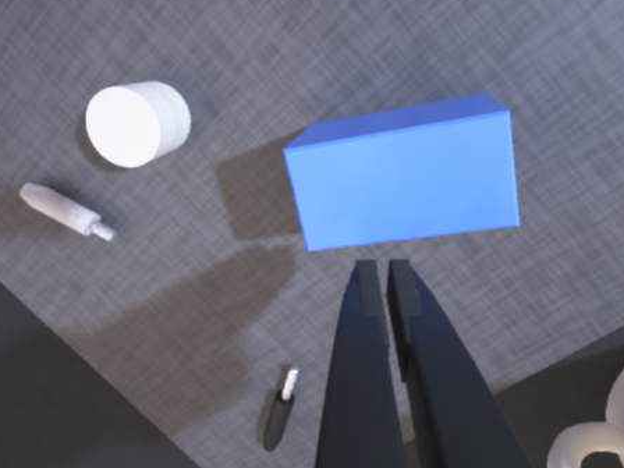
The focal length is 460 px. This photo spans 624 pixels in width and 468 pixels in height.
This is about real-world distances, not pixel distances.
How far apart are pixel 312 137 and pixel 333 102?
0.104ft

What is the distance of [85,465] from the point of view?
0.926 ft

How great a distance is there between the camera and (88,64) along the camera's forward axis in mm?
185

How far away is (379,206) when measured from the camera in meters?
0.137

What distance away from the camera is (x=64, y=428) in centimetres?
27.3

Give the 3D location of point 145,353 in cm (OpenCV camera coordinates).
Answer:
(-8.2, 5.8, 23.9)

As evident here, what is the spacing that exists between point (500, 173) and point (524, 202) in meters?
0.054

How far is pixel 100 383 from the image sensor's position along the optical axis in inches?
10.00

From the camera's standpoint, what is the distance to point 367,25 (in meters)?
0.159

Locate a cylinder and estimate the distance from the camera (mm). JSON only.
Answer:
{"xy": [137, 121], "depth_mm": 164}

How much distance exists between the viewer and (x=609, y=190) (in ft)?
0.538

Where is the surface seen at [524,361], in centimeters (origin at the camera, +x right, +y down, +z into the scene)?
(9.0, 5.3, 19.8)

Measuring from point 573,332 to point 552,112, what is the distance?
9.1 cm

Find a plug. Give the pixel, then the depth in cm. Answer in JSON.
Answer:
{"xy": [280, 412], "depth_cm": 22.4}

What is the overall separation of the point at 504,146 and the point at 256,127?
0.096 meters

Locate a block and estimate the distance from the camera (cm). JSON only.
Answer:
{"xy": [404, 174], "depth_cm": 13.2}

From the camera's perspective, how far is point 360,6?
0.157m
